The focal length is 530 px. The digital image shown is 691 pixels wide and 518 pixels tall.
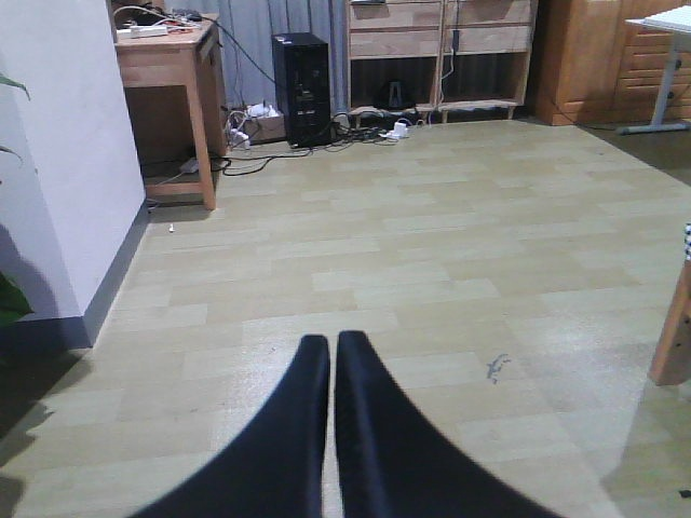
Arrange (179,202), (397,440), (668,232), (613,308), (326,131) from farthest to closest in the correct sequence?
(326,131) → (179,202) → (668,232) → (613,308) → (397,440)

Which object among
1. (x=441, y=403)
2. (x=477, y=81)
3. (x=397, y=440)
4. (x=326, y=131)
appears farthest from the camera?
(x=477, y=81)

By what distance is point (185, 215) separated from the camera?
2351mm

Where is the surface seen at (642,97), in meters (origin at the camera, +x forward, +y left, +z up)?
(3.378, -1.946, 0.876)

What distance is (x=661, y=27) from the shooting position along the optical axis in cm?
274.9

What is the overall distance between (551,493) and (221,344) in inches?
35.92

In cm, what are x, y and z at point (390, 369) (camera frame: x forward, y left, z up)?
(143.5, -15.3, -35.8)

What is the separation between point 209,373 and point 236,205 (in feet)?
3.706

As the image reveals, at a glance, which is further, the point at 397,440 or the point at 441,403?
the point at 441,403

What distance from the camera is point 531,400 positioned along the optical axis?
1325 mm

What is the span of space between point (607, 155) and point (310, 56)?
5.560 feet

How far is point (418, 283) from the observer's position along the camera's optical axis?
71.36 inches

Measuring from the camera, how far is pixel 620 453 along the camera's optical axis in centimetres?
117.8

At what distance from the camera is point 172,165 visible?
9.587 ft

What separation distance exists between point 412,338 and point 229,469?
1522 millimetres

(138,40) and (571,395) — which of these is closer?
(571,395)

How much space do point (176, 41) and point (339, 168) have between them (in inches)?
41.94

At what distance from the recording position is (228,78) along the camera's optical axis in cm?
347.1

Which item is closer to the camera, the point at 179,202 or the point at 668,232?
the point at 668,232

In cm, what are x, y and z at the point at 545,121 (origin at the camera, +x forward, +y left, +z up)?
(349.1, -138.2, 75.1)

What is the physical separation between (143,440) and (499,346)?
95.9 centimetres

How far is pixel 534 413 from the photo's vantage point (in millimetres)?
1289

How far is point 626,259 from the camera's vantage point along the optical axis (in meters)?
1.919
